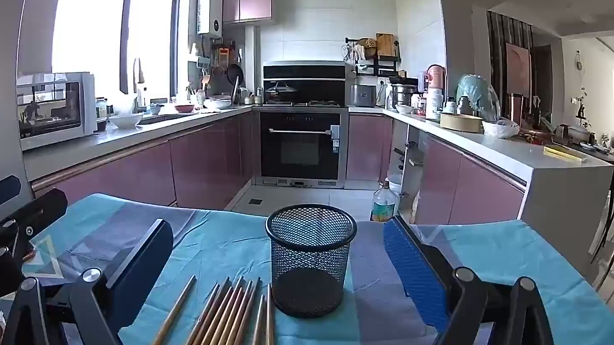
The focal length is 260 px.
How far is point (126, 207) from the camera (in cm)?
44.2
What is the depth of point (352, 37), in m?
2.619
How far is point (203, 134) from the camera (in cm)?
153.1
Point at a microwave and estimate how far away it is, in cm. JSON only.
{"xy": [55, 105], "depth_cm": 64.6}
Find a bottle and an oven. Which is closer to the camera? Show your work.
Bottle: at (384, 199), depth ≈ 169.4 cm
Oven: at (304, 141), depth ≈ 244.1 cm
Comparison: 169.4 < 244.1
Closer: bottle
